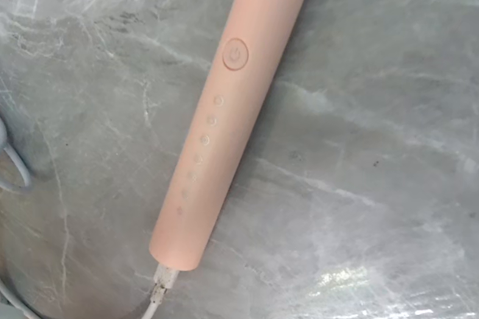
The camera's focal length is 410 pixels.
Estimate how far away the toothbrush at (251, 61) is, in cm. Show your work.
Actual size ≈ 2.3 cm
Edge pixels: (217, 49), (275, 70)
Size in the image = √((275 - 217)² + (70 - 49)²) = 62 px
Depth = focal length · actual size / size in the image = 410 · 2.3 / 62 = 15.2 cm
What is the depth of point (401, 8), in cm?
14.7
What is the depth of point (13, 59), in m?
0.229
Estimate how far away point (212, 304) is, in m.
0.204
